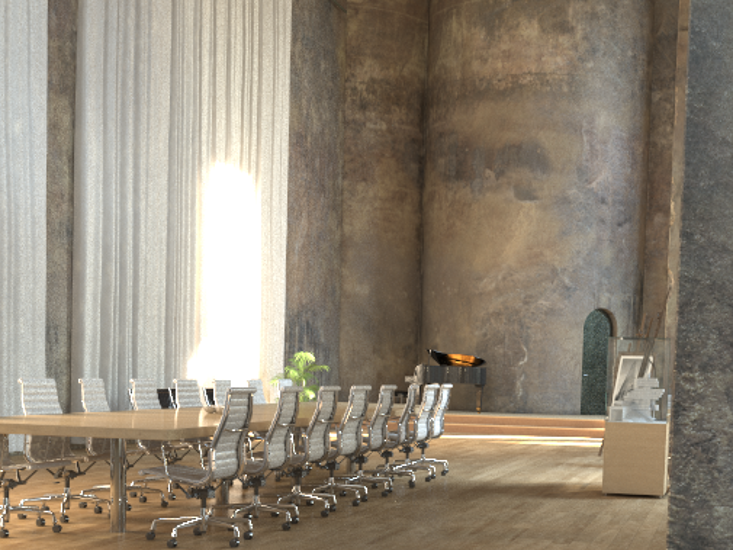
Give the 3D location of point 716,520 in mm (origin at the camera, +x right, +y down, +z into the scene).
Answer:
(1511, 1048, 5349)

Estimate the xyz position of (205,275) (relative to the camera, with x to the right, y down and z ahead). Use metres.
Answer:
(-2.55, 0.03, 20.75)

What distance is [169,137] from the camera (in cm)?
1967

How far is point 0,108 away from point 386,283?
14346 millimetres

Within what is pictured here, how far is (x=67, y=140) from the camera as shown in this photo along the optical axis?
1703 cm

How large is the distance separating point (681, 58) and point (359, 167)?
9.93 meters

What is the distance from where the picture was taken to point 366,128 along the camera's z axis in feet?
94.1

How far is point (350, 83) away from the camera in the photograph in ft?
93.9

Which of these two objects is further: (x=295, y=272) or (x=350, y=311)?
(x=350, y=311)

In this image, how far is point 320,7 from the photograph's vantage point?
27.0 metres

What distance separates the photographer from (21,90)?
15736 mm

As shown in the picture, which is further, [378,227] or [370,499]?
[378,227]

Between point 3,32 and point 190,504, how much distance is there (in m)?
7.13

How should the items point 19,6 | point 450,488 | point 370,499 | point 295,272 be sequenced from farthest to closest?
1. point 295,272
2. point 19,6
3. point 450,488
4. point 370,499

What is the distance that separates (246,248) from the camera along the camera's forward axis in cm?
2243

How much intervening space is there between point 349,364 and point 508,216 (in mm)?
4760

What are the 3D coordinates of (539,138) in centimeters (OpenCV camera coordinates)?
(361, -281, 2713)

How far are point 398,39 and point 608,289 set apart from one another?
23.8 ft

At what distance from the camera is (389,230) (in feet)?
94.5

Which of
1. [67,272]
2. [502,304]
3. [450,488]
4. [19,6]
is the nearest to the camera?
[450,488]

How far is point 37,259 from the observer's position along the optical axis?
1586 centimetres

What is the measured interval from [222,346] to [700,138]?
16511 mm
